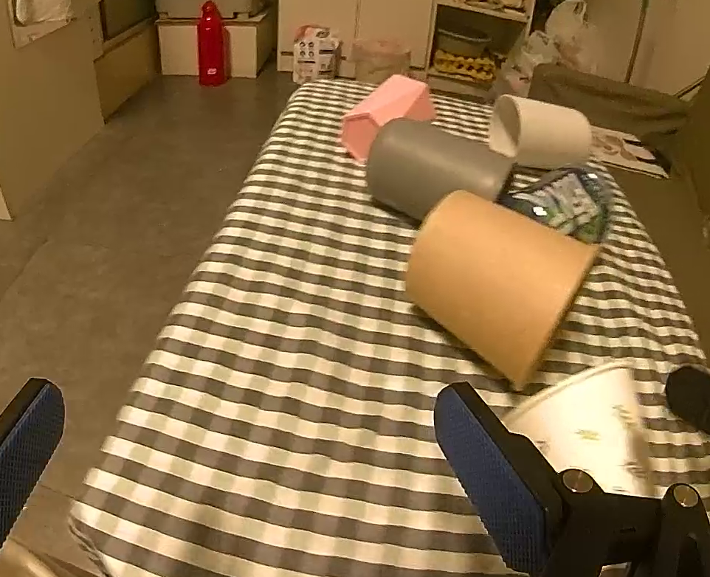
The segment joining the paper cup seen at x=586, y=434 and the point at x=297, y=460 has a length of 12.7 centimetres.
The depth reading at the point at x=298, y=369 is 23.3 centimetres.
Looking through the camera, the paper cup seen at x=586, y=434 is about 16.2 centimetres away.
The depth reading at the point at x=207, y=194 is 118.7 centimetres.
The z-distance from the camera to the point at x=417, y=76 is 194.3 centimetres.
